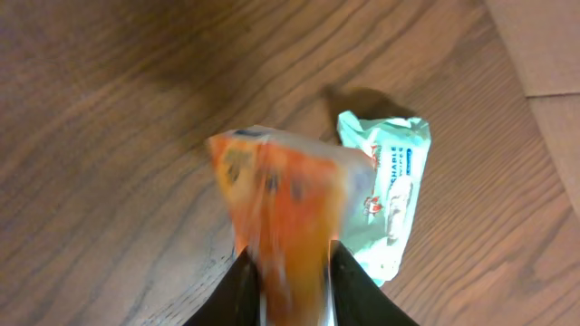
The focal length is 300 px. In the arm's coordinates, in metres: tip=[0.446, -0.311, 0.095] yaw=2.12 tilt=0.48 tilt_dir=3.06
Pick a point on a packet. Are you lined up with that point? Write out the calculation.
Packet: at (393, 139)
Going straight down, the gripper lands at: (286, 269)
Gap right in the image ≈ 0.089 m
Gap up in the image ≈ 0.045 m
Image right, in the arm's axes = (cos(yaw), sin(yaw)) = (cos(2.12), sin(2.12)) = (-0.522, 0.853)
Image up, in the arm's axes = (-sin(yaw), cos(yaw)) = (-0.853, -0.522)
Move = gap right × image right + gap up × image up = 0.089 × (-0.522, 0.853) + 0.045 × (-0.853, -0.522) = (-0.085, 0.052) m
New position = tip + move = (0.446, -0.311) + (-0.085, 0.052) = (0.361, -0.259) m
Length of the move = √((-0.085)² + 0.052²) = 0.100 m
Lined up (within 0.02 m)? 0.100 ≥ 0.02, so no
